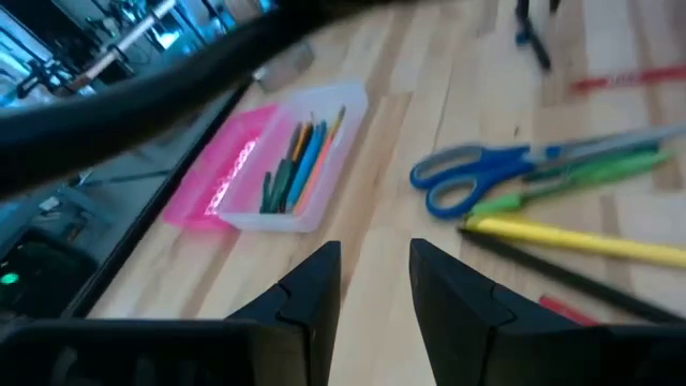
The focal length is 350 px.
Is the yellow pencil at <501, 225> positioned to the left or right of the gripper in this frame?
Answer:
Right, I think.
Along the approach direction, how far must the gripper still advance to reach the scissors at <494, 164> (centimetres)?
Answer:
Roughly 18.5 centimetres ahead of the tips.
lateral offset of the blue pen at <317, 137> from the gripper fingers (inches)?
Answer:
Best guess: 1.8 inches left.
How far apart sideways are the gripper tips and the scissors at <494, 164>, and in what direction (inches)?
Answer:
About 4.5 inches right, I think.
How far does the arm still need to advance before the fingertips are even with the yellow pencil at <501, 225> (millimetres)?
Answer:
133 millimetres along the approach axis.
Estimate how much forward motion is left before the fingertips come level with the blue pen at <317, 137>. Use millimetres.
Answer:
341 millimetres along the approach axis.
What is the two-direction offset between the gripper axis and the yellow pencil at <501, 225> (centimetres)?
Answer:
It's 10.2 centimetres right and 5.0 centimetres down.
